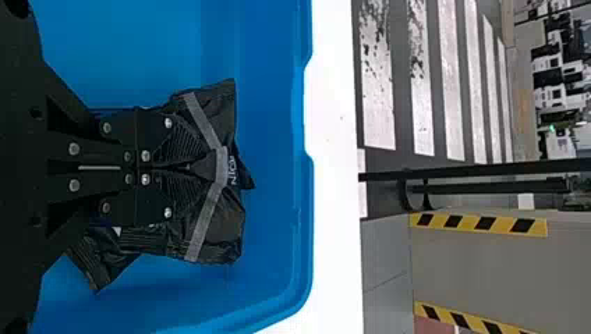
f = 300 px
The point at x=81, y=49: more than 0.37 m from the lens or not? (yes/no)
No.
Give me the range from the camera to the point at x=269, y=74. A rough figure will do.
From where the picture was taken, the point at x=269, y=74 is about 0.26 m away.
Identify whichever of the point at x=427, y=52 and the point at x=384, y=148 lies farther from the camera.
Of the pair the point at x=427, y=52 and the point at x=384, y=148, the one farther out is the point at x=427, y=52.
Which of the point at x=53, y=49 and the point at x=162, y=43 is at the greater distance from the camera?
Comparing how far the point at x=53, y=49 and the point at x=162, y=43 are from the camera, the farther is the point at x=162, y=43.
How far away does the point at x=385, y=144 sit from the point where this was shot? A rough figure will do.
From where the picture was taken, the point at x=385, y=144 is about 2.02 m away.
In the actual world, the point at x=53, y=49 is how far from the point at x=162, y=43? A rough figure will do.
The point at x=53, y=49 and the point at x=162, y=43 sit about 0.07 m from each other.
